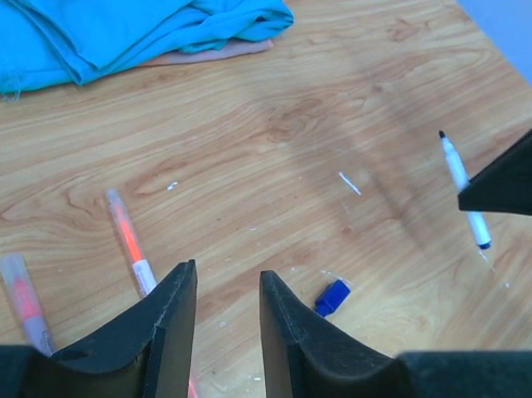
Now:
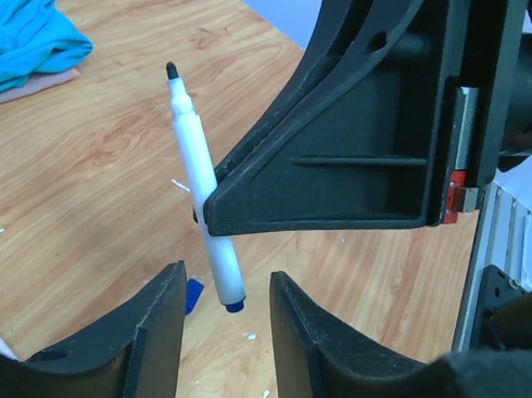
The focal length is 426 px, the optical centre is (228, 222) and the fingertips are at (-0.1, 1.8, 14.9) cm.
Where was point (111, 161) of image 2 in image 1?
[285, 139]
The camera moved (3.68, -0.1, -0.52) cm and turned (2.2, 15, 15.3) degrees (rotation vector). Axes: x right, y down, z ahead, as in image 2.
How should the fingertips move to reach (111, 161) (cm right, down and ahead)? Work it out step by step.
Match in image 1: (285, 139)
Lens distortion: small
Corrected for the turn = (285, 139) rotated by (-2.2, -15, -15.3) degrees = (152, 158)
Shift in x = 152 - 111 = 41 px
Pixels from centre = 152 - 228 = -76 px
Depth = (focal length × move right - pixels from centre × move ahead) / shift = (426 × 3.68 - (-76) × (-0.52)) / 41 = (1567.68 - 39.52) / 41 = 1528.16 / 41 = 37.3 cm
Right of the camera = (x - centre x) × depth / focal length = (111 - 228) × 37.3 / 426 = -10.2 cm
Down from the camera = (y - centre y) × depth / focal length = (161 - 222) × 37.3 / 426 = -5.3 cm
From the fingertips = (right, down, depth) - fingertips = (-10.2, -5.3, 37.3) - (-0.1, 1.8, 14.9) = (-10.1, -7.1, 22.4) cm
Would closing now pinch that exact spot? no
